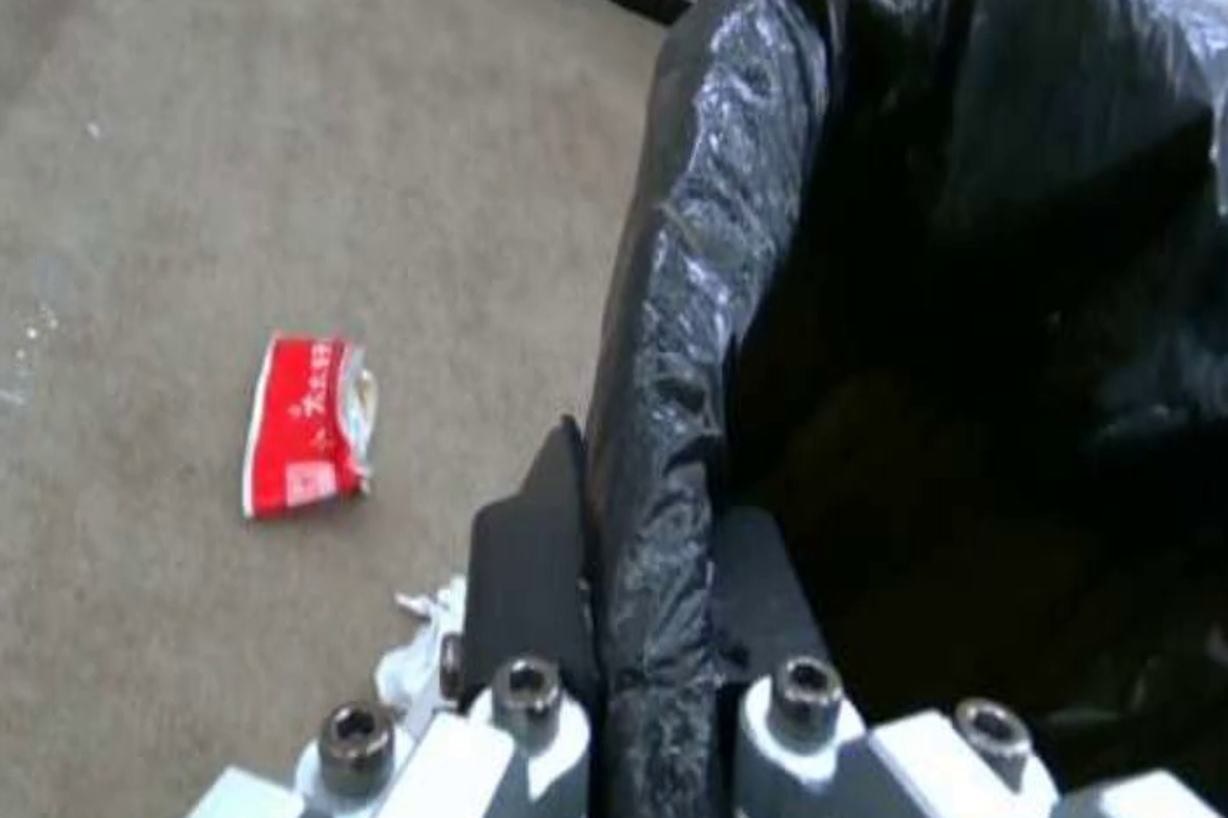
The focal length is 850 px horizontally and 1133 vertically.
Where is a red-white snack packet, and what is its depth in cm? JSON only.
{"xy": [307, 422], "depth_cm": 68.2}
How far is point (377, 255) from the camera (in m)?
0.889
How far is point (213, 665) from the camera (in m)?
0.571
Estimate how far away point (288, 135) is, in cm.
95.1
